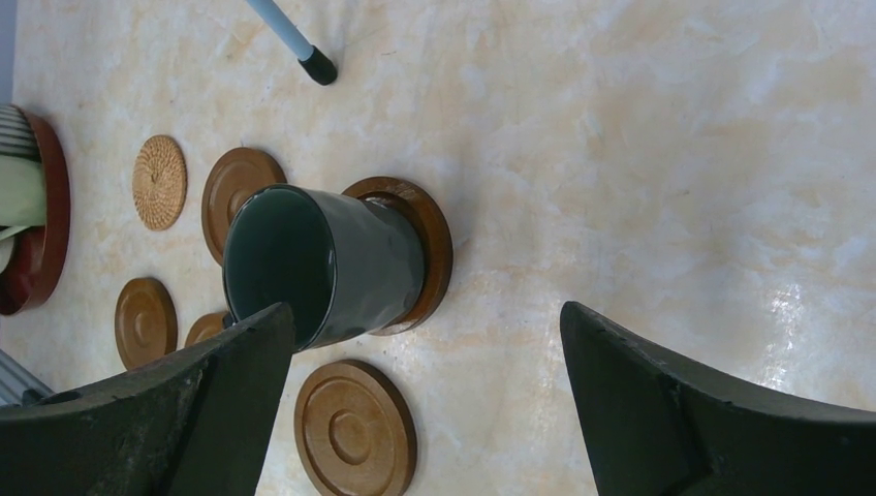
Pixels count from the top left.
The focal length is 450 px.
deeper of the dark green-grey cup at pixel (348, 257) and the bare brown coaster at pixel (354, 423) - The bare brown coaster
